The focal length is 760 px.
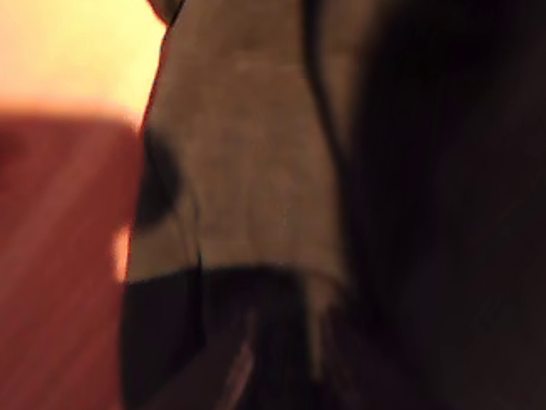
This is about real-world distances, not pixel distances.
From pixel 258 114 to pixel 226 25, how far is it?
0.021 m

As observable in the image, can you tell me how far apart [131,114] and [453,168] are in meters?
0.079

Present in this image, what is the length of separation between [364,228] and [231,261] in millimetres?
32

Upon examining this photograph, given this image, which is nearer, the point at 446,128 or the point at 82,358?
the point at 446,128

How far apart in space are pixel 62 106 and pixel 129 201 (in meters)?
0.029

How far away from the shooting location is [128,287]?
0.182 metres

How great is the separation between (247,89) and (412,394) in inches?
3.43

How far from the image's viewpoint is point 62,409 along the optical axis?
0.664ft

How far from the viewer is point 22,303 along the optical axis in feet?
0.641

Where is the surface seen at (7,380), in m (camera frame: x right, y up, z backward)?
(-0.069, -0.046, -0.199)

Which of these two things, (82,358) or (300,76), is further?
(82,358)

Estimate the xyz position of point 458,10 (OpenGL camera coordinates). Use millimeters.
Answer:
(39, 41, -160)

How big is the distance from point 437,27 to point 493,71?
1.5 centimetres

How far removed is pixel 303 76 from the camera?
16.5 cm

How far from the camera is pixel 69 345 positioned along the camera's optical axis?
19.9 cm

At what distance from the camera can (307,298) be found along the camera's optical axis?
0.178m

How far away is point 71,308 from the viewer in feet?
0.645

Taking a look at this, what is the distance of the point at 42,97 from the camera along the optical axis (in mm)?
184

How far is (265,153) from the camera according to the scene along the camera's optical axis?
169 mm

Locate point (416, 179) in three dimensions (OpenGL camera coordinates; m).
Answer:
(0.032, 0.006, -0.168)
